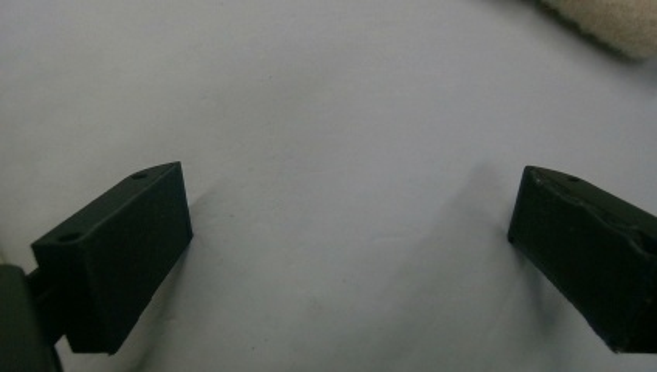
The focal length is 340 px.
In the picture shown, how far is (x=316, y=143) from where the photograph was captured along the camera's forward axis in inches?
4.33

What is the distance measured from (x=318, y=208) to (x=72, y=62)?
10.5 cm

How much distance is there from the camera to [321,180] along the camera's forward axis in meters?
0.104

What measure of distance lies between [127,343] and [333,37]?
119 mm

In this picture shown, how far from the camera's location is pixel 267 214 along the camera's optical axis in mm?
99

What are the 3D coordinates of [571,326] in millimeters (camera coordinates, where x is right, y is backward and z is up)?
(65, -89, -37)

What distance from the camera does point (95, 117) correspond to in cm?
11.1

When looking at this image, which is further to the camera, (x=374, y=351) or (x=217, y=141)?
(x=217, y=141)

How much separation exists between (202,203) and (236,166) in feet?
0.050

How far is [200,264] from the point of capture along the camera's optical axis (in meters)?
0.093

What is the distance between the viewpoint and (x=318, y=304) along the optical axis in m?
0.089

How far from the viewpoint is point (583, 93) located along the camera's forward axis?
0.123m

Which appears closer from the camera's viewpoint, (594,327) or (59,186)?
(594,327)

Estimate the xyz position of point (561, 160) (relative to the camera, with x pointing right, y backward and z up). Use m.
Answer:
(0.077, -0.111, 0.009)

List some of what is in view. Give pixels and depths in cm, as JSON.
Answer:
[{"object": "cream cuff", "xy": [612, 24], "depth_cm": 12.3}]

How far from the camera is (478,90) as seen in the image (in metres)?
0.122

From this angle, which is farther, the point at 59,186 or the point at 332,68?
the point at 332,68

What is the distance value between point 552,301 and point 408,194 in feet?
0.159
